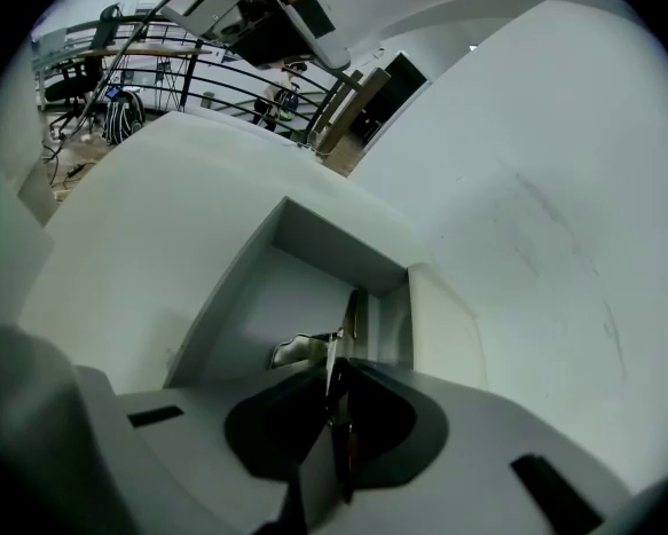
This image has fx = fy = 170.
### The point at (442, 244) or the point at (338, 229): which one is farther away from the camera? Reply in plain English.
That's the point at (442, 244).

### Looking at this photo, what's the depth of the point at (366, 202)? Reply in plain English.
Around 35.5 centimetres.

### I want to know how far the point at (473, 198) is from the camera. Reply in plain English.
Somewhere near 34.1 centimetres.

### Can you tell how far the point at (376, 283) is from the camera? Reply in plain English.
It's about 18.2 centimetres away.

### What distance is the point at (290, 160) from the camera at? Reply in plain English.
Maybe 27.7 centimetres.

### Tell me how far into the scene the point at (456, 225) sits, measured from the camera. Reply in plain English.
I'd estimate 37.2 centimetres.

